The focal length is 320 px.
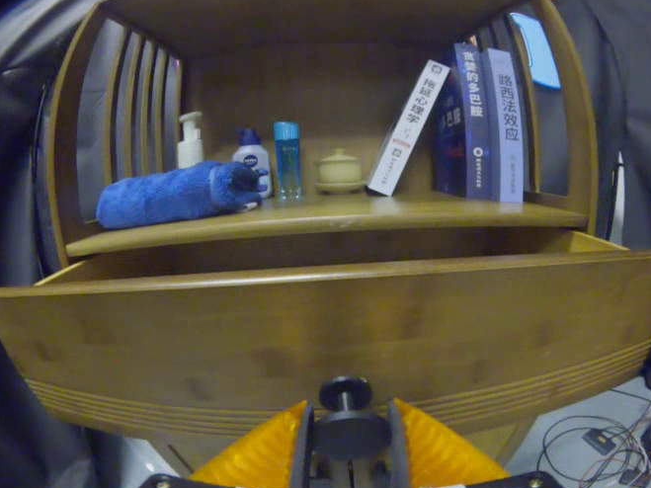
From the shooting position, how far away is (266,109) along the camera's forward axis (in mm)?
557

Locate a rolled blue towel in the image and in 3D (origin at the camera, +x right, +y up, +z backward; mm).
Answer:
(174, 194), at (-150, 61, -296)

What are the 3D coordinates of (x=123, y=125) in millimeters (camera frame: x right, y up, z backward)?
(-279, 197, -355)

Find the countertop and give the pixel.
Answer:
(326,212)

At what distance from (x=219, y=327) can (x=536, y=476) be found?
136mm

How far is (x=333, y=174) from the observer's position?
18.96 inches

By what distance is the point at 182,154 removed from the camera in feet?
1.580

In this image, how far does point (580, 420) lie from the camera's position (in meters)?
0.627

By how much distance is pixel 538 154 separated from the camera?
337 millimetres

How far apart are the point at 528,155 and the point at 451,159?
0.114 m

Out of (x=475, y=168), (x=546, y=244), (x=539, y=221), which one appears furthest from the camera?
(x=475, y=168)

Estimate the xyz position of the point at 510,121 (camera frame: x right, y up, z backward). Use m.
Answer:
(0.222, 0.186, -0.330)

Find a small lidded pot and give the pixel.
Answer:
(341, 169)

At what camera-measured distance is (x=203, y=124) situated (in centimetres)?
55.8

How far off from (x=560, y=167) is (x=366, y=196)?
59.4 cm

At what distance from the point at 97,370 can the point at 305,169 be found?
1.683 feet

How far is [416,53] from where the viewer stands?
529 millimetres

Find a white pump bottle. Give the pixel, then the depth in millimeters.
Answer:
(191,140), 480 millimeters

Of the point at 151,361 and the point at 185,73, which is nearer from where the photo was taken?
the point at 151,361

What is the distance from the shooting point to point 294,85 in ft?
1.793

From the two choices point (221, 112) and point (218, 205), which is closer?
point (218, 205)

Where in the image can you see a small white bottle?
[251, 157]
